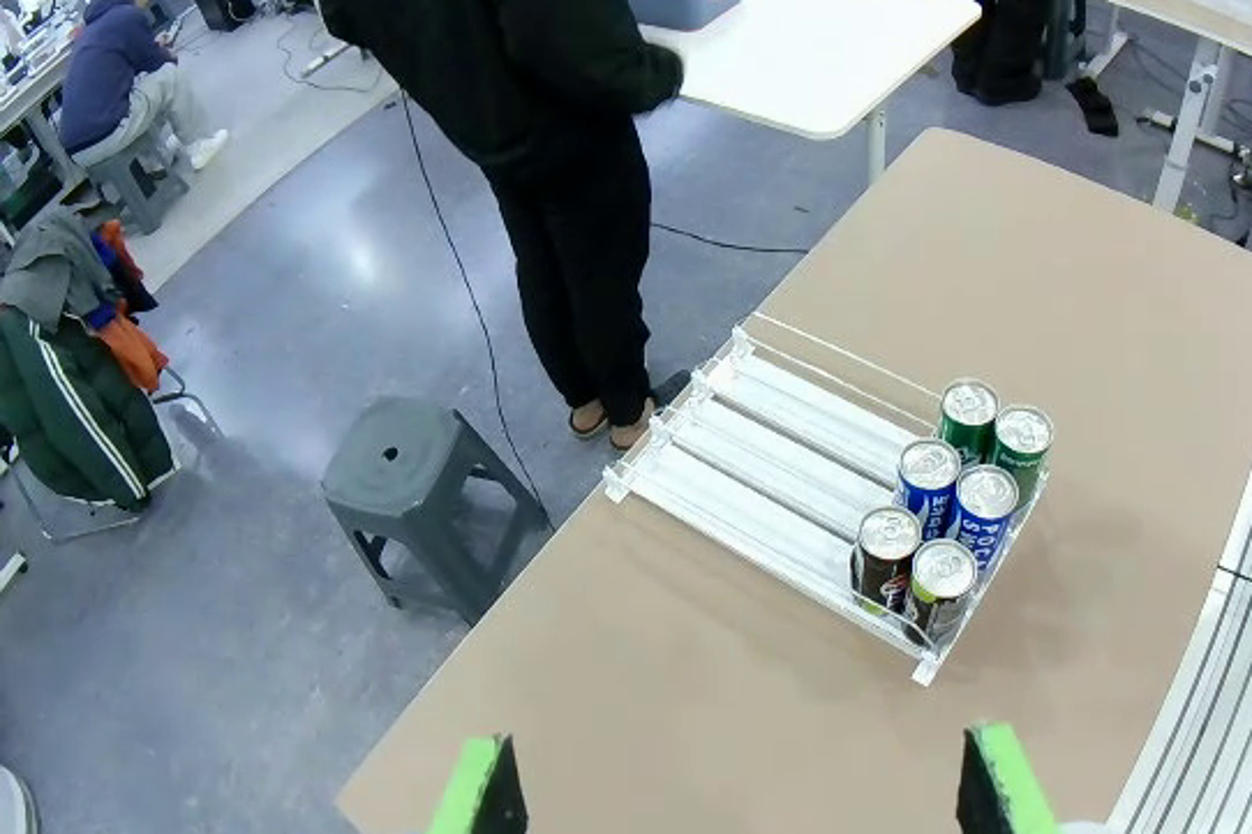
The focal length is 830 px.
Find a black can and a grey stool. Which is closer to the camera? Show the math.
Black can: pixel (885, 548), depth ~ 65.6 cm
Grey stool: pixel (398, 474), depth ~ 148.6 cm
Compare the depths: 65.6 < 148.6
Closer: black can
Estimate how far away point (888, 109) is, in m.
2.689
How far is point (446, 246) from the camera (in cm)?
249.2
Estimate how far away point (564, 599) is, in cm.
79.5
